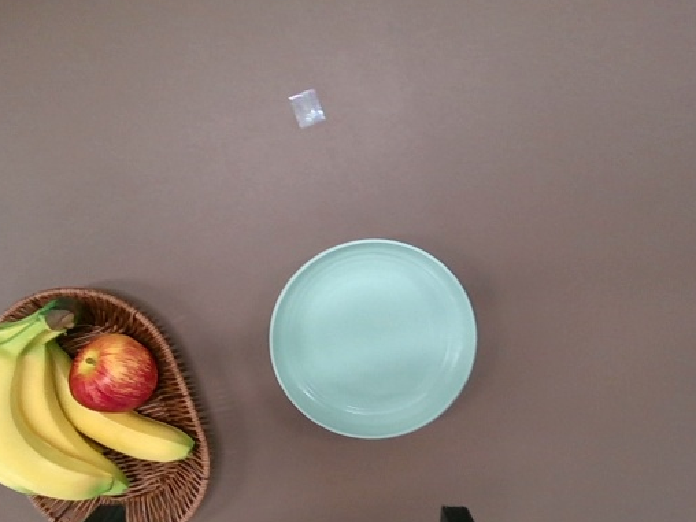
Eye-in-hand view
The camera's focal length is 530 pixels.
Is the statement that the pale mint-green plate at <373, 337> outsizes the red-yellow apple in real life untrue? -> No
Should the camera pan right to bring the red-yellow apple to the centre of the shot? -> No
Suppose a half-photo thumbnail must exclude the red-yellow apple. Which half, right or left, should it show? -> Right
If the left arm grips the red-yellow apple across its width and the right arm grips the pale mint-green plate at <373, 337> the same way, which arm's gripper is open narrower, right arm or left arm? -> Left arm
